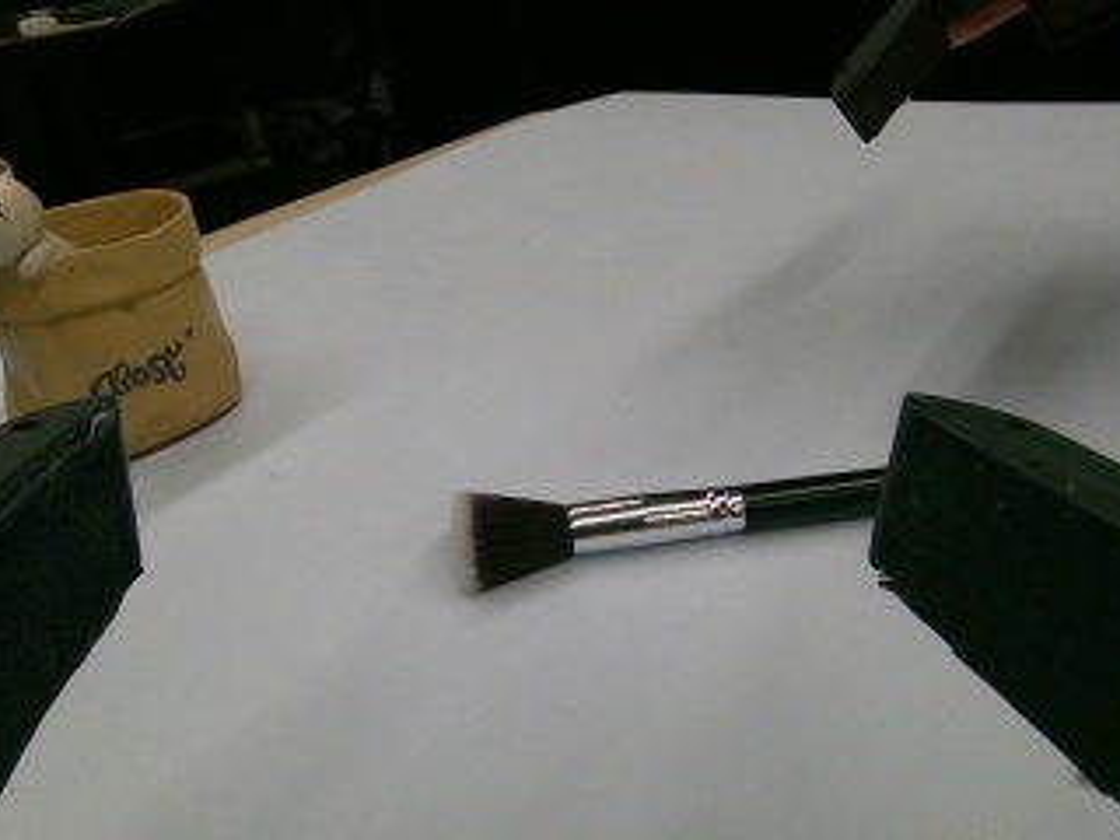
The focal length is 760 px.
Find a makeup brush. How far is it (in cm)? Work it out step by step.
Position in the image: (526, 533)
Edges: (464, 543), (848, 519)
Size in pixels = √((848 − 464)² + (543 − 519)²) = 385 px
Physical size ≈ 10.6 cm
Depth = focal length × physical size / size in pixels = 760 × 10.6 / 385 = 20.9 cm
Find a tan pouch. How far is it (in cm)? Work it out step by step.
Position in the image: (110, 327)
Edges: (4, 356), (210, 300)
Size in pixels = √((210 − 4)² + (356 − 300)²) = 213 px
Physical size ≈ 6.9 cm
Depth = focal length × physical size / size in pixels = 760 × 6.9 / 213 = 24.6 cm
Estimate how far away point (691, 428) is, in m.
0.25
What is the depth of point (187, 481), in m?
0.26
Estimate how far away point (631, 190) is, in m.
0.47
